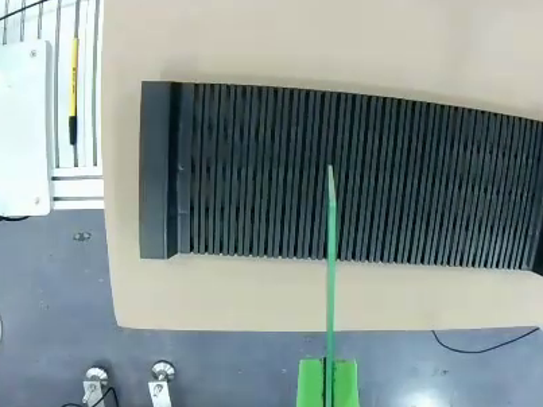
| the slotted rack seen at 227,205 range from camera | 498 mm |
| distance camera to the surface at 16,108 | 585 mm |
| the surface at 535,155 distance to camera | 489 mm |
